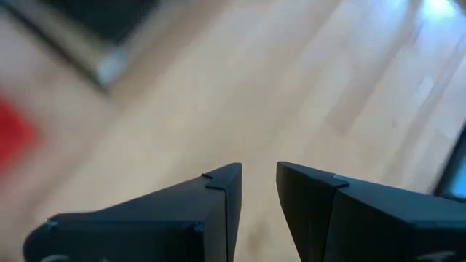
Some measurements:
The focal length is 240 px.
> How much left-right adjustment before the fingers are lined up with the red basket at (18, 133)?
Around 285 mm left.
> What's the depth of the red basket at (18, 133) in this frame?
Depth: 296 mm.
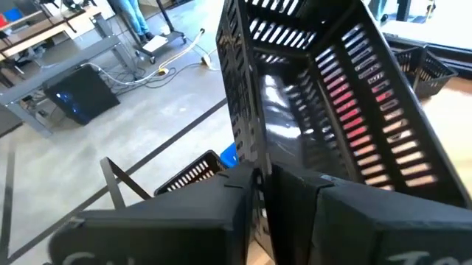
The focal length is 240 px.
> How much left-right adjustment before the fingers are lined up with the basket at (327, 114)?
Around 78 mm right.
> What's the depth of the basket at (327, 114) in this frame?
Depth: 236 mm.
